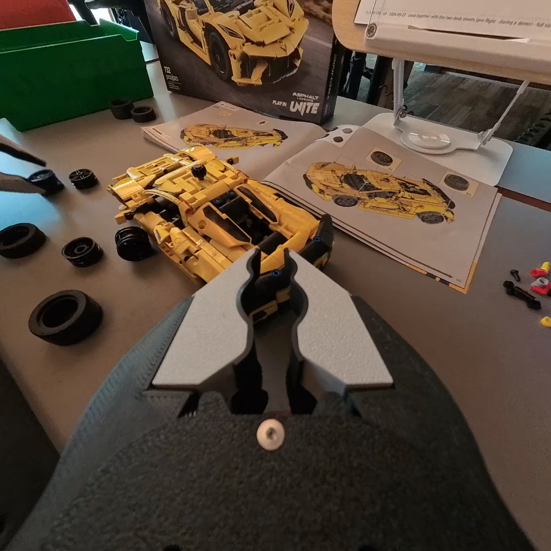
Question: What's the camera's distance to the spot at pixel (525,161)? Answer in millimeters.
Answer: Approximately 353mm.

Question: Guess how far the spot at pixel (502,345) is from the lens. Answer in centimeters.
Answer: Looks like 19.0cm.

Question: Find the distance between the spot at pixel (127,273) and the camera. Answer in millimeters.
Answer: Roughly 237mm.

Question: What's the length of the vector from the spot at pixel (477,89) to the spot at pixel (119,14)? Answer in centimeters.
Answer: Roughly 350.1cm in a straight line.

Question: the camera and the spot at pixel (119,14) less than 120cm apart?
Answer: No

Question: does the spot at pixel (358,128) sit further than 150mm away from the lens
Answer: Yes

